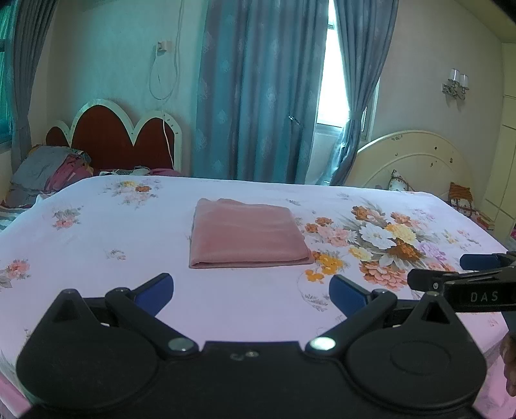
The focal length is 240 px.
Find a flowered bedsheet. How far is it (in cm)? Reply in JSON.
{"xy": [129, 232], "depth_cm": 42.8}
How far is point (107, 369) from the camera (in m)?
0.04
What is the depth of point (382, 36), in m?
1.15
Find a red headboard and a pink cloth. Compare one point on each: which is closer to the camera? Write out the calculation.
Red headboard: at (123, 135), depth: about 149.7 cm
Pink cloth: at (247, 234), depth: about 47.5 cm
Comparison: 47.5 < 149.7
Answer: pink cloth
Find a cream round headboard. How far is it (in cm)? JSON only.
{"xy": [416, 164], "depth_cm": 163.9}
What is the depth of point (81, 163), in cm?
134.8
